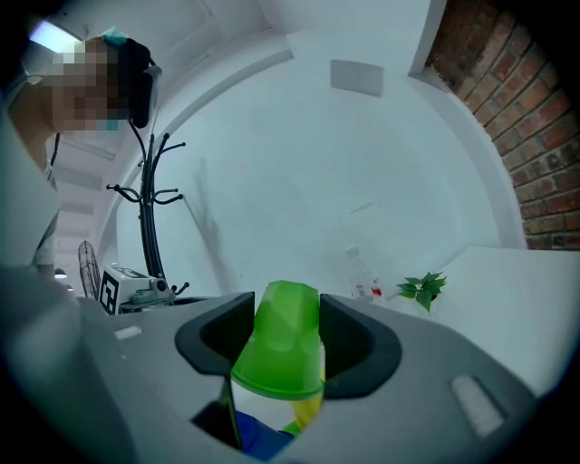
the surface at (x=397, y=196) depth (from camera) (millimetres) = 368
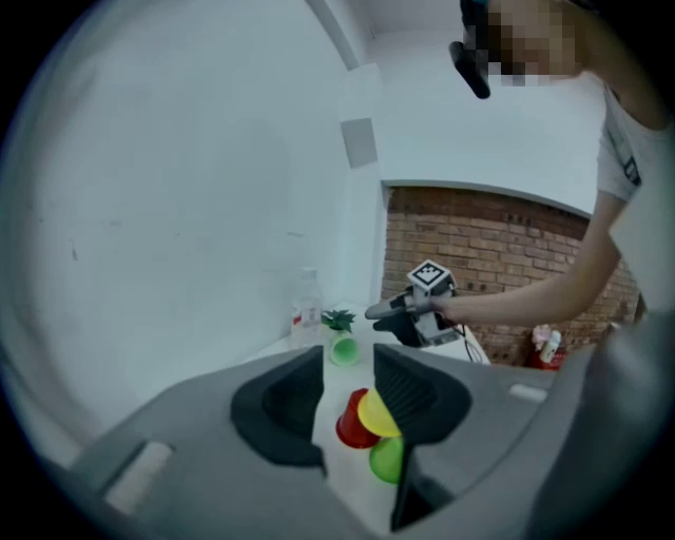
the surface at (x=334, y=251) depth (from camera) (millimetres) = 690
